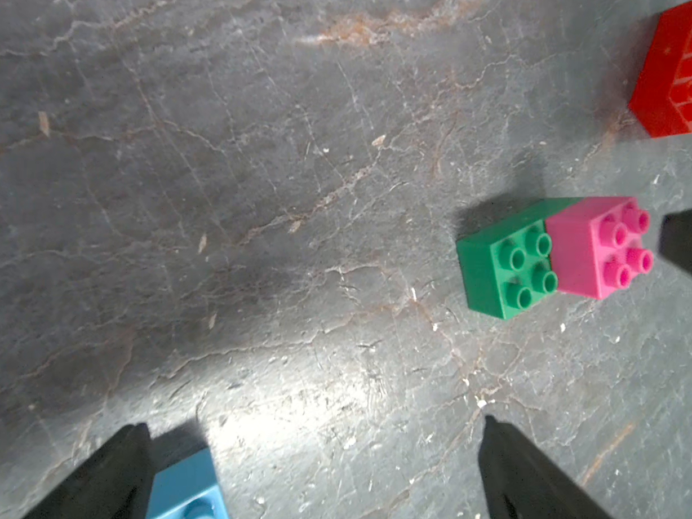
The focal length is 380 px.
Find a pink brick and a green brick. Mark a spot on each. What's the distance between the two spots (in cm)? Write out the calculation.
Pink brick: at (599, 254), depth ≈ 15.0 cm
Green brick: at (509, 278), depth ≈ 15.6 cm
Gap across the image ≈ 3.4 cm
Depth gap = 15.6 − 15.0 = 0.6 cm
Total distance = √(gap across the image² + depth gap²) = √(3.4² + 0.6²) = 3.5 cm
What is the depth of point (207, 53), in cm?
12.1
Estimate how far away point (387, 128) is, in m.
0.150
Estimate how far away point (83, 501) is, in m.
0.071
